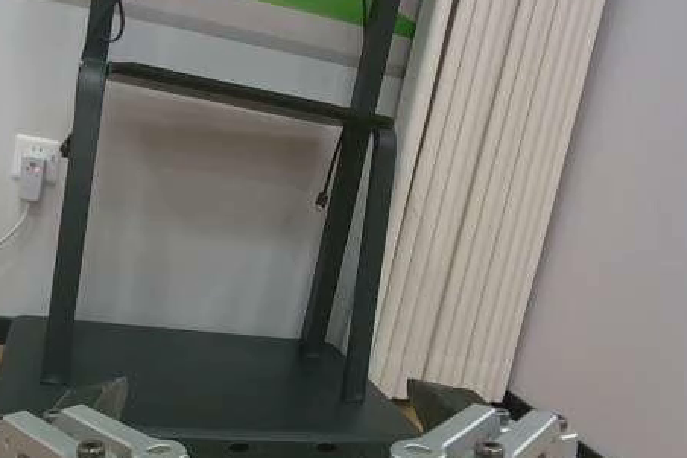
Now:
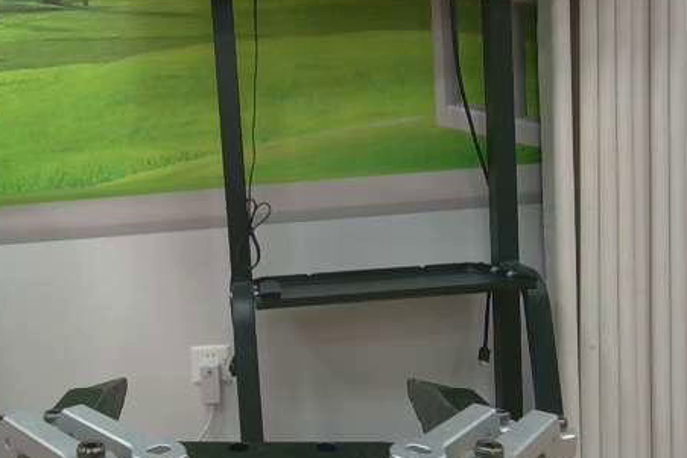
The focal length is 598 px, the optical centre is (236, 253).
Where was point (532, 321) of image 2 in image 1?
[377, 166]
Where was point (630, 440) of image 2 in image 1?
[423, 307]
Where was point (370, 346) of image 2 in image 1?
[211, 179]
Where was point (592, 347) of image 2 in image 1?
[415, 215]
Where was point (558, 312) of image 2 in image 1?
[395, 177]
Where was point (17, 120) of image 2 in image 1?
out of view
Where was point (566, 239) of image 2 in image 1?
[419, 107]
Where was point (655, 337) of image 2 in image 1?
[467, 218]
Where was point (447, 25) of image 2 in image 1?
out of view
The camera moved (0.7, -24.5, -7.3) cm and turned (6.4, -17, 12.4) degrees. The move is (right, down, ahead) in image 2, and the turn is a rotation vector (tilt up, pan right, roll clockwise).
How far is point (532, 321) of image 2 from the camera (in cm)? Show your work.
Match in image 1: (377, 166)
Lens distortion: small
Without the rotation = (377, 166) rotated by (-6.4, 17, -12.4) degrees = (562, 175)
Parallax in y = 175 - 321 = -146 px
Pixels from centre = 175 - 253 = -78 px
Depth = (focal length * move down - pixels from centre * move ahead) / parallax = (598 * (-24.5) - (-78) * (-7.3)) / (-146) = (-14651 - 569.4) / (-146) = -15220.4 / (-146) = 104.2 cm
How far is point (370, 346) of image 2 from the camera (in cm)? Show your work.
Match in image 1: (211, 179)
Lens distortion: small
Without the rotation = (211, 179) rotated by (-6.4, 17, -12.4) degrees = (381, 233)
Parallax in y = 233 - 346 = -113 px
Pixels from centre = 233 - 253 = -20 px
Depth = (focal length * move down - pixels from centre * move ahead) / parallax = (598 * (-24.5) - (-20) * (-7.3)) / (-113) = (-14651 - 146) / (-113) = -14797 / (-113) = 130.9 cm
